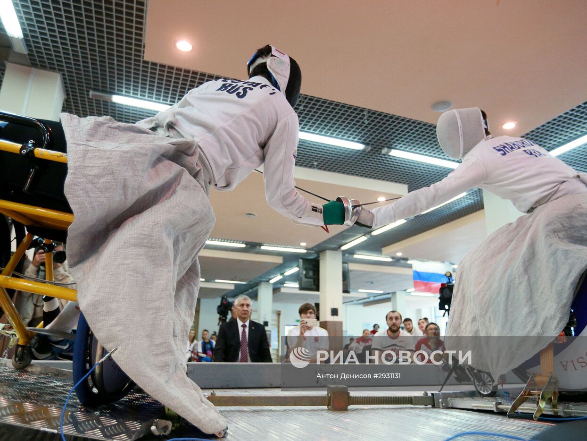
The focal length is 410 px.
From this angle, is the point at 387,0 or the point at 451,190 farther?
the point at 387,0

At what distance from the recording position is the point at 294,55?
3.88m

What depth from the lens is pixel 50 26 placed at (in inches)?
147

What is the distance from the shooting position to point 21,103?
13.9 ft

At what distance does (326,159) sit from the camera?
6253 mm

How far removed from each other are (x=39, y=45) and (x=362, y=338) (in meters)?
6.50

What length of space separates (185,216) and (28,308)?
2832 mm

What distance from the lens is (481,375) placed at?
2.06 metres

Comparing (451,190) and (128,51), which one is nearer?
(451,190)

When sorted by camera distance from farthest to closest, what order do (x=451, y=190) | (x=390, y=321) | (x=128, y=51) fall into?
1. (x=390, y=321)
2. (x=128, y=51)
3. (x=451, y=190)

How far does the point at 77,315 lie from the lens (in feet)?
5.37

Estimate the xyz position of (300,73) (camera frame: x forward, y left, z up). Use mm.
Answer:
(1807, -28, 654)

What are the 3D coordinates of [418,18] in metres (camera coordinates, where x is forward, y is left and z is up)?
(3.40, -1.04, 1.67)

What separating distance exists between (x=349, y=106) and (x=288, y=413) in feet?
13.4

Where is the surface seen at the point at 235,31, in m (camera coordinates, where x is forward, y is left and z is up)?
(3.60, 0.52, 1.68)

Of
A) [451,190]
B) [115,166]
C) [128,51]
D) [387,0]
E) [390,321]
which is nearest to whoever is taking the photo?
[115,166]

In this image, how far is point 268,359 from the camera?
212 inches

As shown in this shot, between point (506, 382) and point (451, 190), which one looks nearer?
point (451, 190)

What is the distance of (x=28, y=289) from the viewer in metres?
1.07

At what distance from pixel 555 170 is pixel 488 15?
7.01 ft

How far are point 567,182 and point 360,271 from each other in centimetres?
1218

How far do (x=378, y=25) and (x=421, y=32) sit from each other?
399 millimetres

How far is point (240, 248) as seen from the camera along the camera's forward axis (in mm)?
11598
